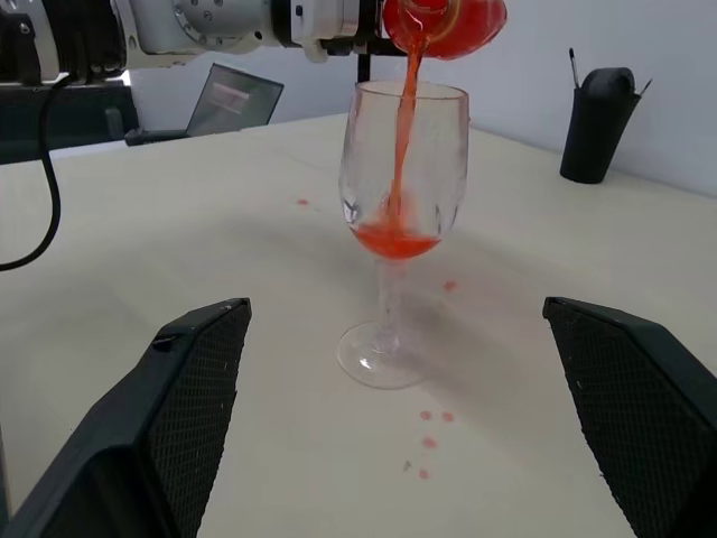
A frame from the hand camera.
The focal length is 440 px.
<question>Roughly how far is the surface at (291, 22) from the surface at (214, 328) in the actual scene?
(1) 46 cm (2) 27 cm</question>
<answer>2</answer>
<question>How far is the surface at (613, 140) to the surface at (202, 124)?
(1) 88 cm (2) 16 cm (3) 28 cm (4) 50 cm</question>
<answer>1</answer>
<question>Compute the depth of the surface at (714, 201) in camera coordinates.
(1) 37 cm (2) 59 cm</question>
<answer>2</answer>
